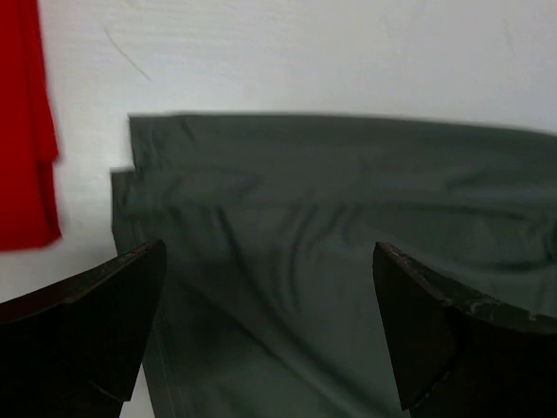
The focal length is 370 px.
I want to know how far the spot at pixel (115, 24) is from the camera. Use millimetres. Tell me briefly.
I'd say 223 millimetres.

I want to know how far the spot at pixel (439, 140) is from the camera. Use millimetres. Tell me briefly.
I'd say 301 millimetres.

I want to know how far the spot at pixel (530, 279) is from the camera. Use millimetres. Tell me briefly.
I'd say 339 millimetres.

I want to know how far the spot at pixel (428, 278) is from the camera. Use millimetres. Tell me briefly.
I'd say 102 millimetres.

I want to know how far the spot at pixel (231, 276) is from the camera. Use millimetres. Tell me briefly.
I'd say 253 millimetres.

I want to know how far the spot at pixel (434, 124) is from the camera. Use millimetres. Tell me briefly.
I'd say 300 millimetres.

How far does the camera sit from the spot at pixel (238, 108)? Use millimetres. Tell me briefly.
Estimated at 250 millimetres.

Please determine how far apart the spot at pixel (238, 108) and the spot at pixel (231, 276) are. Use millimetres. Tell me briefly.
Close to 113 millimetres.

